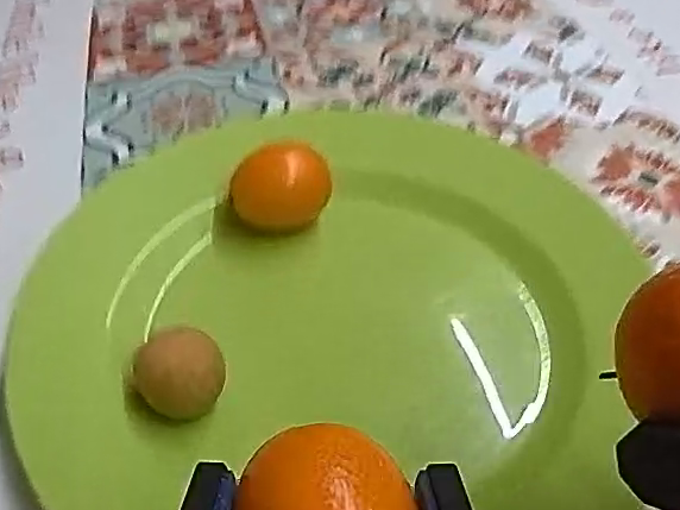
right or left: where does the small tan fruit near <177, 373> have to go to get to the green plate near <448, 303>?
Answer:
right
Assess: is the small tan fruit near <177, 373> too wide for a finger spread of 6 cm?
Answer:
no
